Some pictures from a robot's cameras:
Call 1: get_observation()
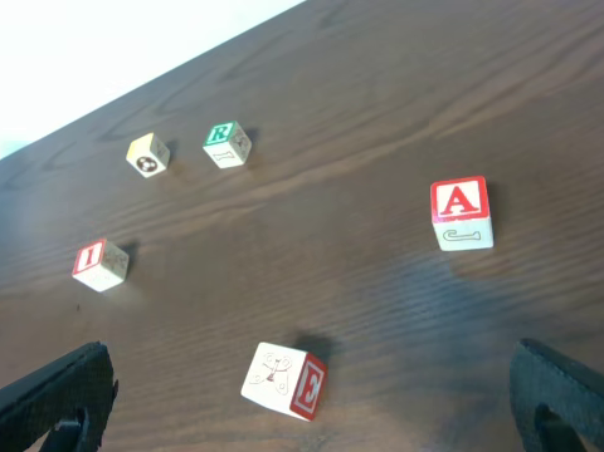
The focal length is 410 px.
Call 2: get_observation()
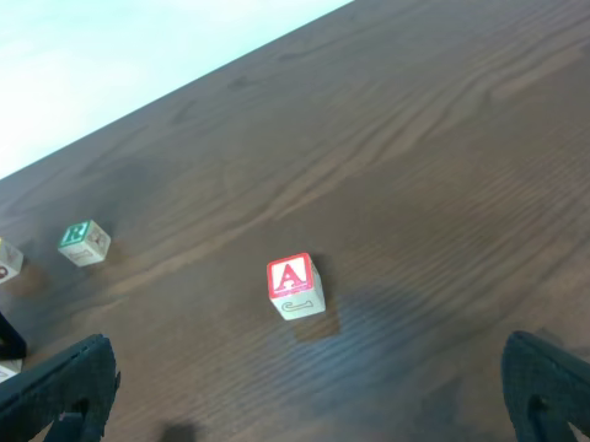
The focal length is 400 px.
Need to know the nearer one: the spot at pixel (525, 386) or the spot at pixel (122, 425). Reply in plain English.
Weighing the spot at pixel (525, 386) against the spot at pixel (122, 425) for camera distance, the nearer is the spot at pixel (525, 386).
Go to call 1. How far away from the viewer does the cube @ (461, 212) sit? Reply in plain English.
The distance between the lens and the cube @ (461, 212) is 22.0 centimetres.
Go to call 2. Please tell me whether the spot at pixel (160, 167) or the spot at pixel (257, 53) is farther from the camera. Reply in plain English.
Out of the spot at pixel (160, 167) and the spot at pixel (257, 53), the one further from the camera is the spot at pixel (257, 53).
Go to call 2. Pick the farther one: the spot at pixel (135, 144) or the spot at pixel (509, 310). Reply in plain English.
Of the spot at pixel (135, 144) and the spot at pixel (509, 310), the more remote from the camera is the spot at pixel (135, 144).
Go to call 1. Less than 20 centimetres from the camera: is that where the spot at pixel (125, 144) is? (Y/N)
N
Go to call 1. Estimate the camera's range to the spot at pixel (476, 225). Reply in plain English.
The distance between the lens and the spot at pixel (476, 225) is 21.9 centimetres.
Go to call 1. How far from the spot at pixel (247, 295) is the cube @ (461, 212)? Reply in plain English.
As the crow flies, the cube @ (461, 212) to the spot at pixel (247, 295) is 15.3 centimetres.
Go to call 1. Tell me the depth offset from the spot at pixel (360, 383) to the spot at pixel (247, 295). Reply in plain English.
Along the depth axis, the spot at pixel (247, 295) lies beyond the spot at pixel (360, 383) by 6.9 centimetres.
